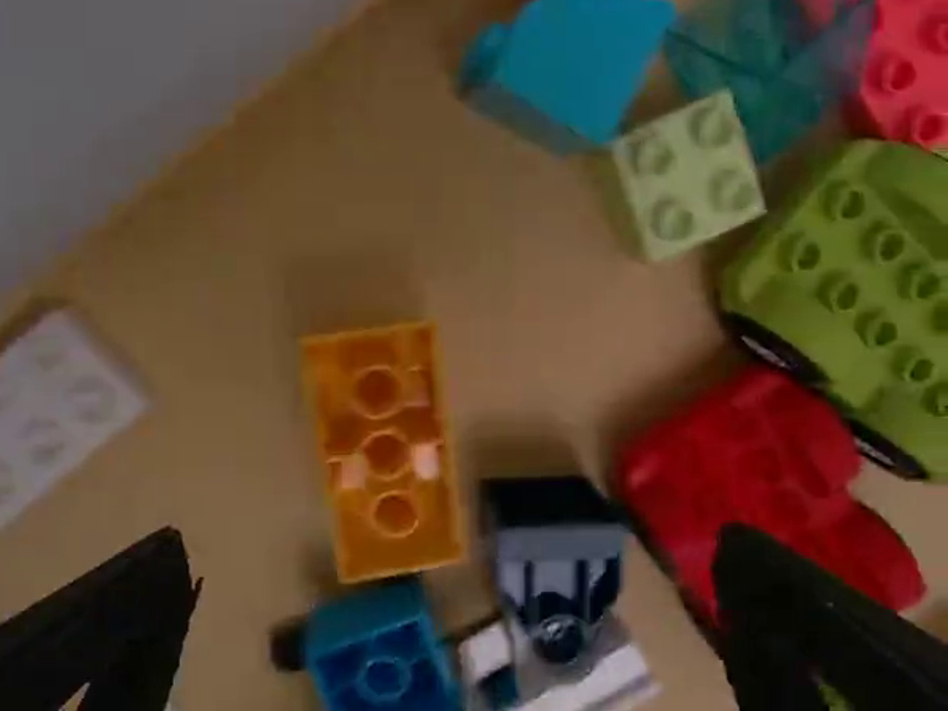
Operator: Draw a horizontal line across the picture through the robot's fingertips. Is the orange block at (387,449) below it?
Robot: Nope
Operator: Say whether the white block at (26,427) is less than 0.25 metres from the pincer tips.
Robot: Yep
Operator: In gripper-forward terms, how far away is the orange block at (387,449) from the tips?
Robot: Approx. 0.055 metres
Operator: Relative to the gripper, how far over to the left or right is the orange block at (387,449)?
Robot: 0.017 metres to the left
